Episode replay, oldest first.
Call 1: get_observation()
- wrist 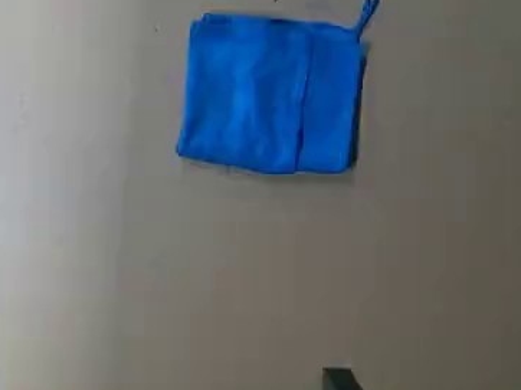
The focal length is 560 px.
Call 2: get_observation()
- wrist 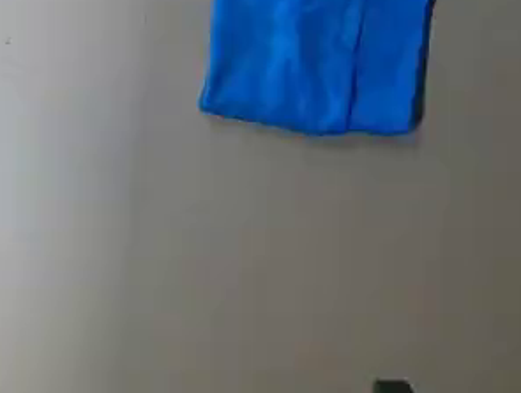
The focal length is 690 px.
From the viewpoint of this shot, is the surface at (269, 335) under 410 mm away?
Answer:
No.
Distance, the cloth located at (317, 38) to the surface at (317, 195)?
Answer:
132 mm.
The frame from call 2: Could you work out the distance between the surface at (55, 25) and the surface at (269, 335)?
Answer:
321 mm.
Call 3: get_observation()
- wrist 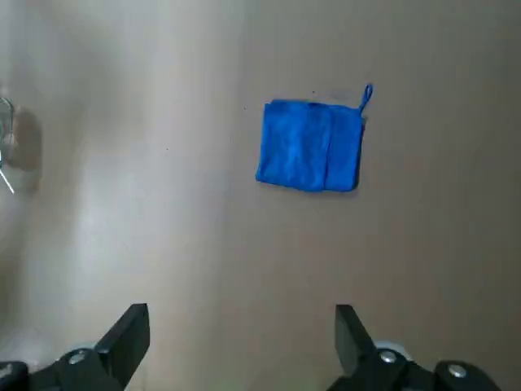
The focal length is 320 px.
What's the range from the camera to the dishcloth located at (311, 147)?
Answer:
551 mm.
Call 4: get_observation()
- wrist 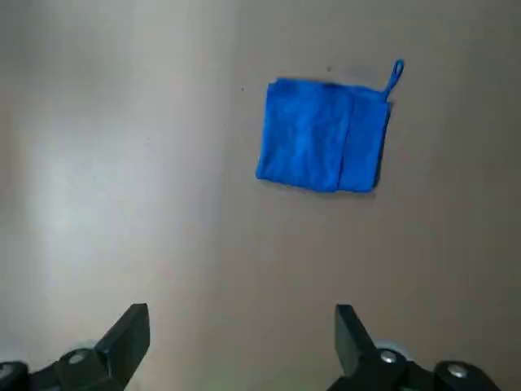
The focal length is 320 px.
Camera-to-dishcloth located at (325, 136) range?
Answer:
450 mm.
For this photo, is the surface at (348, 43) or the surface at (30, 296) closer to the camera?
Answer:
The surface at (348, 43).
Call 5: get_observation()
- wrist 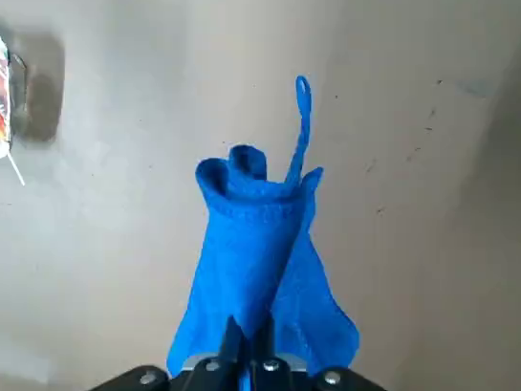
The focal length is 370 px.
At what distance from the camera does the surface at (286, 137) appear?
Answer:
477 mm.
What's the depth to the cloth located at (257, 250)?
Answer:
149 mm.
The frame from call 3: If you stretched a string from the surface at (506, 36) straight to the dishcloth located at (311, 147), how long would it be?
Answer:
368 mm.
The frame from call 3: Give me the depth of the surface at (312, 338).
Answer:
616 mm.
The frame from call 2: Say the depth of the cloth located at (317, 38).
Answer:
548 mm.
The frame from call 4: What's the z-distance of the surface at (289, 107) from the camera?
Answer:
442 mm.
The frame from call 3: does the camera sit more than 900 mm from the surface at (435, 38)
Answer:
No.
